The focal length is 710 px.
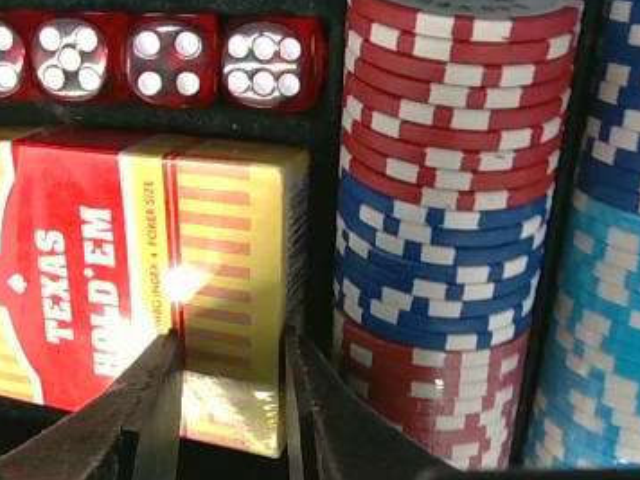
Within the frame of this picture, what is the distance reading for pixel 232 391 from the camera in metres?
0.152

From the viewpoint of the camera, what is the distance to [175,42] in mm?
134

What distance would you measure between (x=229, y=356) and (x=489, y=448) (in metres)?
0.056

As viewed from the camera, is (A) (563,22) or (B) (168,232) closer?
(A) (563,22)

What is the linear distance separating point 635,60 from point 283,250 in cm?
6.9

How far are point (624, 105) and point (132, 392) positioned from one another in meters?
0.093

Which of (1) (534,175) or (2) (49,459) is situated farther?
(1) (534,175)

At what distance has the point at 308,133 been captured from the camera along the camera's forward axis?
0.463 ft

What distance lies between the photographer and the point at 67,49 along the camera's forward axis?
0.136 m

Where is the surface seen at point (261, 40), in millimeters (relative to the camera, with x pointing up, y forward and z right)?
(38, 134, -11)

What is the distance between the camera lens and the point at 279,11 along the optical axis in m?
0.134

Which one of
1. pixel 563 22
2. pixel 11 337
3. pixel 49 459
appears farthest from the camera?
pixel 11 337

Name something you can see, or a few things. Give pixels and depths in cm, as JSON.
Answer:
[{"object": "red deck", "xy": [96, 272], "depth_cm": 14.7}]

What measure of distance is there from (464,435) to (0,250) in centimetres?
10.5

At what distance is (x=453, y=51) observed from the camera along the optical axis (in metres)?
0.112

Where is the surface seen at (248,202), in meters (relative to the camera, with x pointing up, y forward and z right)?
(0.007, 0.135, -0.014)

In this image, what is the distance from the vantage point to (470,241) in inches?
4.84

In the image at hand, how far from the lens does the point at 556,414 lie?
144 mm
